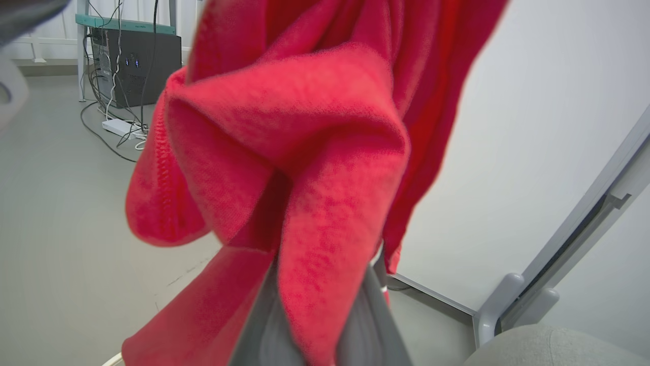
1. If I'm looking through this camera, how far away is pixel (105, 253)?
Pixel (105, 253) is at a depth of 66.6 cm.
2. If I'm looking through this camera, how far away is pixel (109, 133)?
Pixel (109, 133) is at a depth of 125.6 cm.
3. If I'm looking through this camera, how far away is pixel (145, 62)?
Pixel (145, 62) is at a depth of 149.2 cm.
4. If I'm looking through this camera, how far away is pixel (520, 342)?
Pixel (520, 342) is at a depth of 35.1 cm.
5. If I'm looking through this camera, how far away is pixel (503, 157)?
Pixel (503, 157) is at a depth of 50.6 cm.
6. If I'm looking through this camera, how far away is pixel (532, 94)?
Pixel (532, 94) is at a depth of 44.9 cm.
